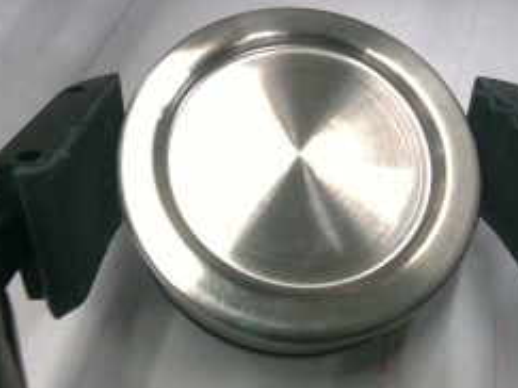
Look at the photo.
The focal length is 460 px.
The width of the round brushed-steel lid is six centimetres.
